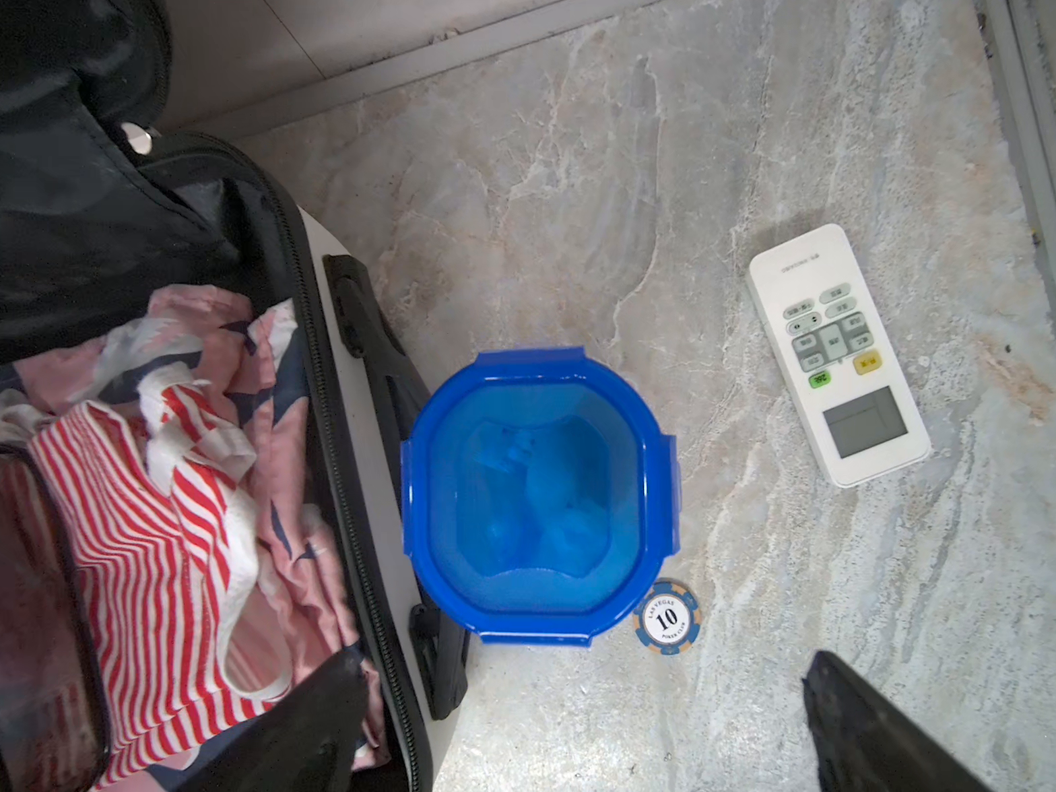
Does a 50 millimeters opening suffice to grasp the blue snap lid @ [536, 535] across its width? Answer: no
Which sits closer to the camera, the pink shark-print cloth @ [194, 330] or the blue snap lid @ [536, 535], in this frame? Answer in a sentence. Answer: It looks like the blue snap lid is nearer.
